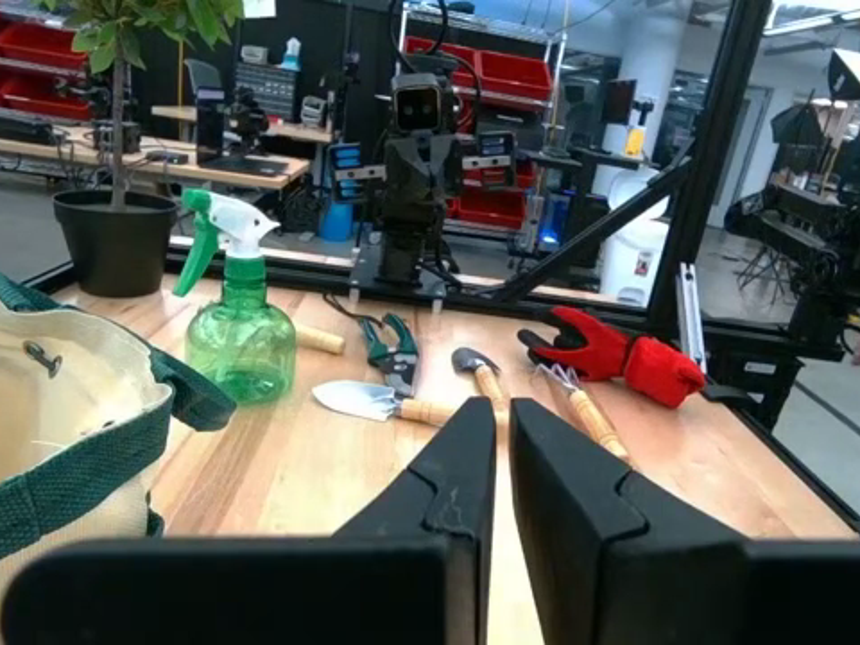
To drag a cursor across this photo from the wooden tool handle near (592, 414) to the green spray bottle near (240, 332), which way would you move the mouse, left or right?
left
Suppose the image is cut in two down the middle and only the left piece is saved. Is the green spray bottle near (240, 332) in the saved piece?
yes
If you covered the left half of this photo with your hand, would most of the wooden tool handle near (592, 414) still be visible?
yes
